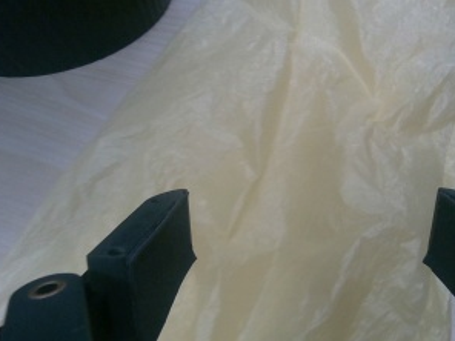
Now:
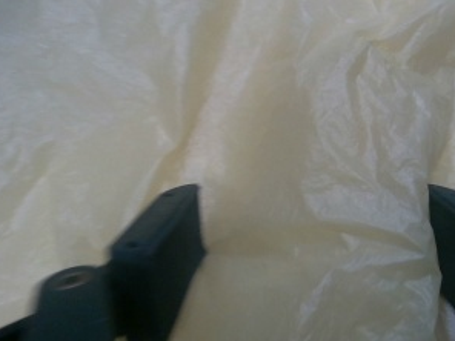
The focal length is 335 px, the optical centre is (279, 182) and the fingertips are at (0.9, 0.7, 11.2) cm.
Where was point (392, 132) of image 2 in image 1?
[390, 169]
